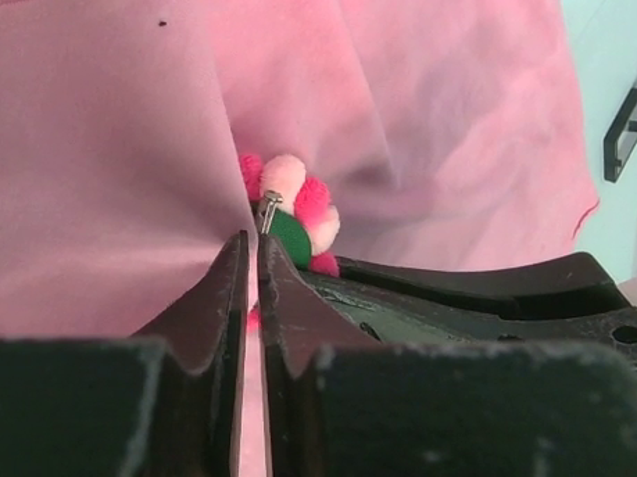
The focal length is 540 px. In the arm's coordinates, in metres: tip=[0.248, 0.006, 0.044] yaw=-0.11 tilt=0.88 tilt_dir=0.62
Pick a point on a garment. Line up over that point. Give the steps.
Garment: pixel (56, 35)
Going straight down, the gripper lands at: (202, 222)
Offset right in the image ≈ -0.044 m
Offset up in the image ≈ 0.059 m
Image right, in the arm's axes = (cos(yaw), sin(yaw)) = (cos(-0.11), sin(-0.11)) = (0.994, -0.110)
Image up, in the arm's axes = (-sin(yaw), cos(yaw)) = (0.110, 0.994)
Move = offset right · image right + offset up · image up = -0.044 · (0.994, -0.110) + 0.059 · (0.110, 0.994) = (-0.037, 0.063) m
Target = tip + move = (0.248, 0.006) + (-0.037, 0.063) = (0.211, 0.069) m
Distance to move = √((-0.037)² + 0.063²) = 0.073 m
Lined up to begin with (within 0.02 m)? 0.073 ≥ 0.02, so no
